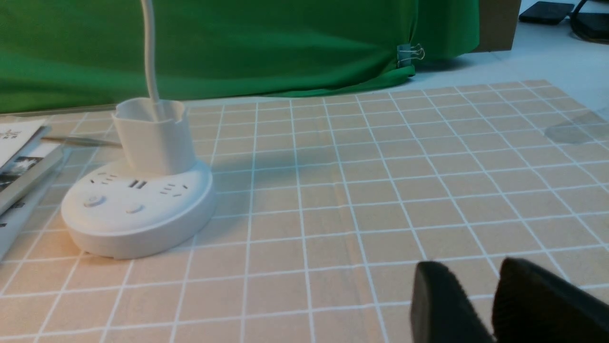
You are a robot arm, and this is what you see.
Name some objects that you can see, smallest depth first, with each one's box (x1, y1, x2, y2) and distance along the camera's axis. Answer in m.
- white round lamp base: [61, 160, 216, 259], 0.365 m
- magazine: [0, 142, 63, 213], 0.416 m
- green cloth: [0, 0, 419, 113], 0.596 m
- cardboard box: [473, 0, 521, 52], 0.726 m
- black electronic device: [570, 0, 609, 44], 0.808 m

